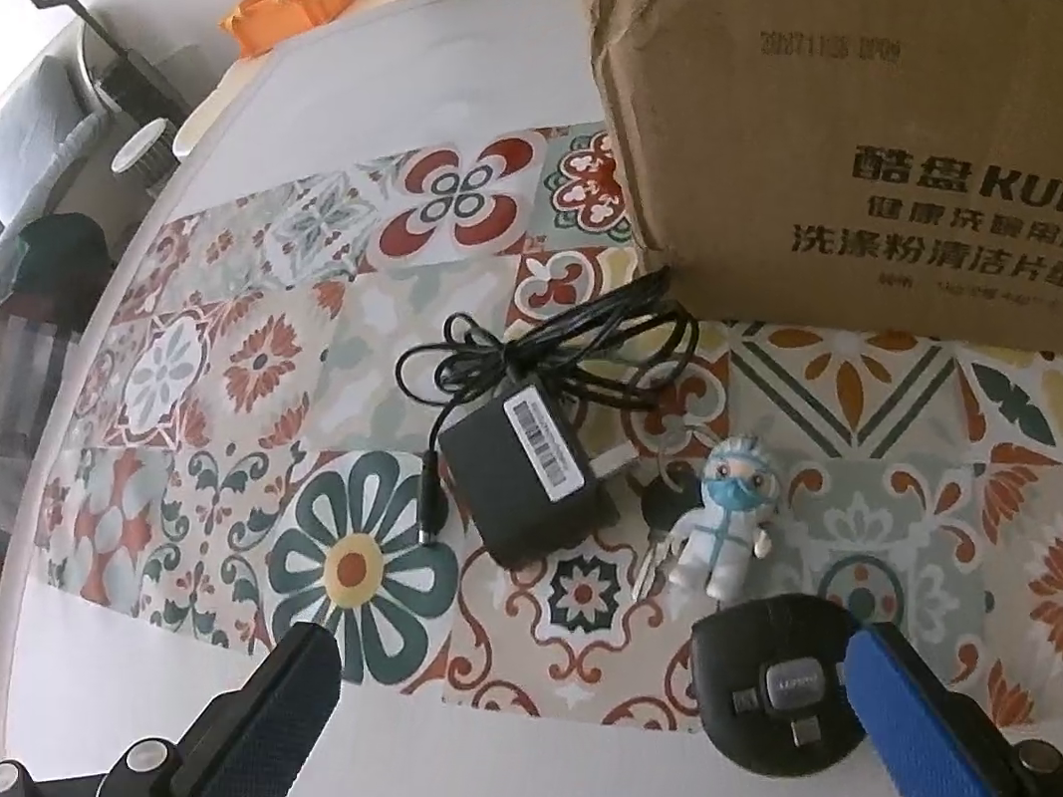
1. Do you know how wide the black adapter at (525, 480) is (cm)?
about 4.2 cm
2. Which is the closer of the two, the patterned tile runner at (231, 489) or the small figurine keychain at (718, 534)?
the small figurine keychain
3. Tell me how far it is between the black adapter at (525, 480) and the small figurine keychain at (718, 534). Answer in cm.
about 6.2 cm
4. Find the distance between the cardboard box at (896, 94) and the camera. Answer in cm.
about 11.6 cm
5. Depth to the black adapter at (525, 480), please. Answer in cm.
about 19.1 cm
